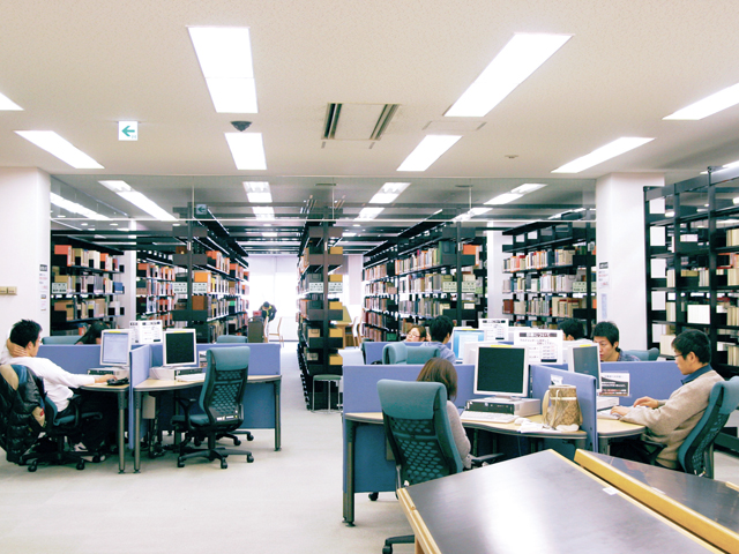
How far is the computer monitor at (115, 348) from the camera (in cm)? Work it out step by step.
Edge pixels: (115, 329), (115, 366)
Actual span: about 35.3 cm
Span in pixels = 366 - 329 = 37 px
Focal length: about 600 px
Distance from the camera = focal length * actual span / span in pixels = 600 * 35.3 / 37 = 572.4 cm
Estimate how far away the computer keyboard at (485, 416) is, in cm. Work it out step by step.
Edge pixels: (460, 415), (515, 419)
Actual span: about 36.1 cm
Span in pixels = sqrt((515 - 460)^2 + (419 - 415)^2) = 55 px
Distance from the camera = focal length * actual span / span in pixels = 600 * 36.1 / 55 = 393.8 cm
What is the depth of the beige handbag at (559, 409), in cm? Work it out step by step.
Edge pixels: (555, 384), (555, 428)
Actual span: about 26.4 cm
Span in pixels = 428 - 384 = 44 px
Distance from the camera = focal length * actual span / span in pixels = 600 * 26.4 / 44 = 360.0 cm
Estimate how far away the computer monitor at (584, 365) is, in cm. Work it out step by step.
Edge pixels: (595, 343), (596, 389)
Actual span: about 33.2 cm
Span in pixels = sqrt((596 - 595)^2 + (389 - 343)^2) = 46 px
Distance from the camera = focal length * actual span / span in pixels = 600 * 33.2 / 46 = 433.0 cm
